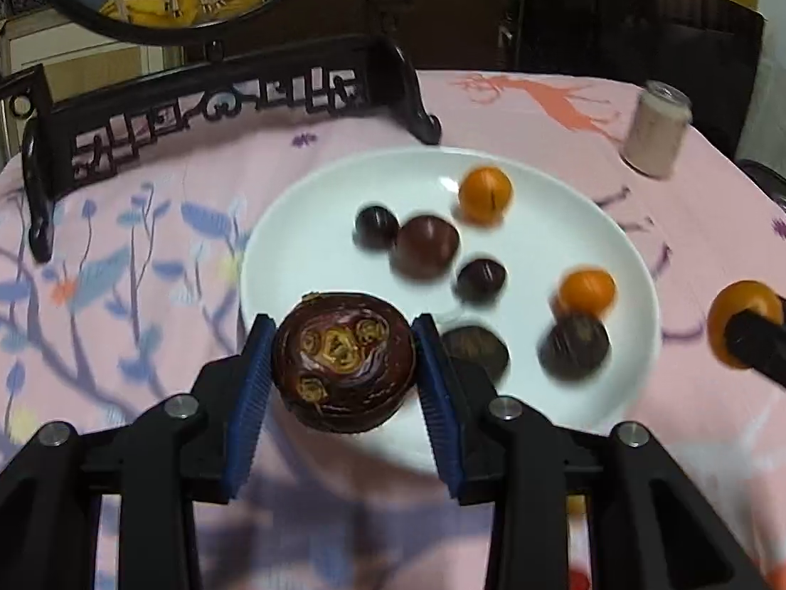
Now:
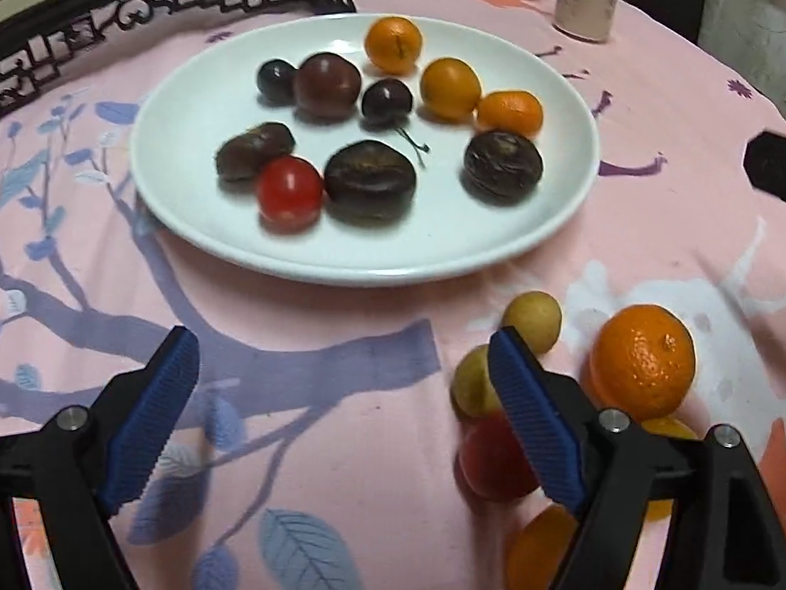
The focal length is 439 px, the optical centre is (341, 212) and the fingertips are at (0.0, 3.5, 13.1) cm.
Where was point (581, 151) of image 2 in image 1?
[644, 333]
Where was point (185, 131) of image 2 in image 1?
[286, 269]
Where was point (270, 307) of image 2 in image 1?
[371, 469]
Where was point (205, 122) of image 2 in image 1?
[304, 258]
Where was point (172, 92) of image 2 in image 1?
[275, 225]
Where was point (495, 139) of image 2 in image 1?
[576, 326]
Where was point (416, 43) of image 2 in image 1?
[506, 196]
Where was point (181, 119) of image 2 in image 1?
[283, 259]
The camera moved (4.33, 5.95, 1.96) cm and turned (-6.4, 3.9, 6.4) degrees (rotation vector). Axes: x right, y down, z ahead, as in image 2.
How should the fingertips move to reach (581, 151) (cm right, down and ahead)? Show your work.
Match in image 1: (644, 333)
Lens distortion: too large to triangulate
Estimated depth ≈ 19.5 cm
Right of the camera ≈ 12.1 cm
Down from the camera ≈ -3.1 cm
Offset = (right, down, depth) − fingertips = (12.1, -3.1, 19.5) − (0.0, 3.5, 13.1) = (12.1, -6.6, 6.4) cm
Between the fingers? no
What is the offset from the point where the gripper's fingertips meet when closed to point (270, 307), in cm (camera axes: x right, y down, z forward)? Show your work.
Match in image 1: (371, 469)
Lens distortion: too large to triangulate
Estimated depth ≈ 17.6 cm
Right of the camera = (x − centre x) × depth ÷ focal length = (270 − 341) × 17.6 ÷ 439 = -2.8 cm
Down from the camera = (y − centre y) × depth ÷ focal length = (307 − 212) × 17.6 ÷ 439 = 3.8 cm
Offset = (right, down, depth) − fingertips = (-2.8, 3.8, 17.6) − (0.0, 3.5, 13.1) = (-2.8, 0.3, 4.5) cm
Between the fingers? no
